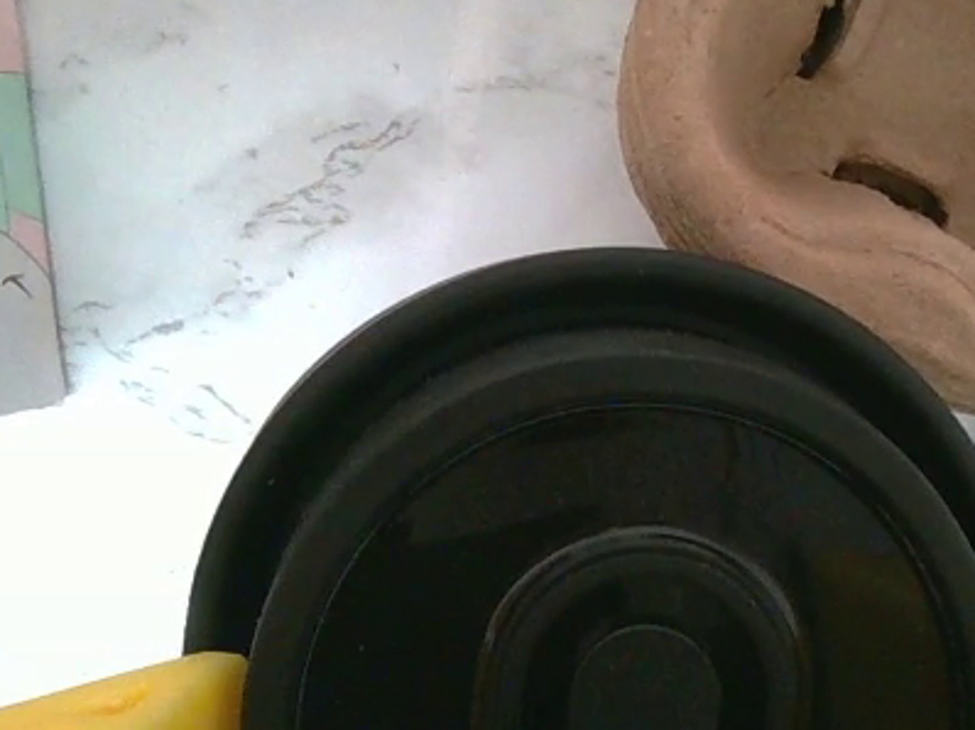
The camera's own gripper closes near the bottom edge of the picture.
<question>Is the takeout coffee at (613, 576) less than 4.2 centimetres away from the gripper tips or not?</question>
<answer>yes</answer>
